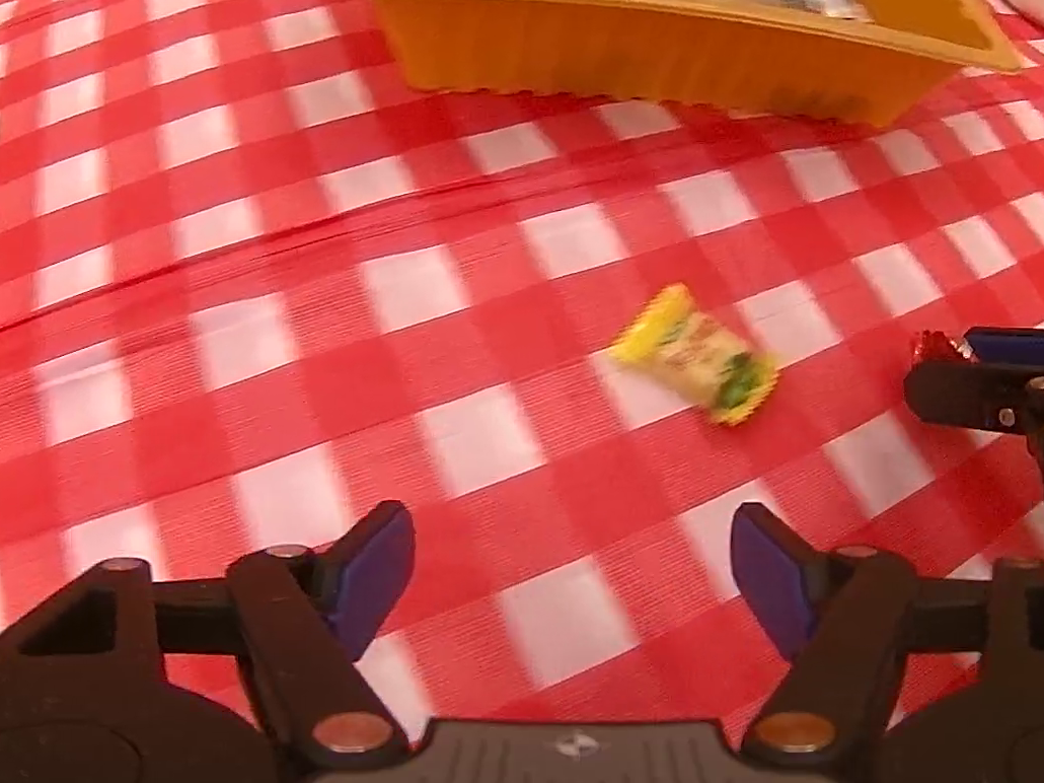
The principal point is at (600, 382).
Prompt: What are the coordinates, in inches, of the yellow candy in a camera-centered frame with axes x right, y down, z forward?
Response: (1.1, 0.1, 8.9)

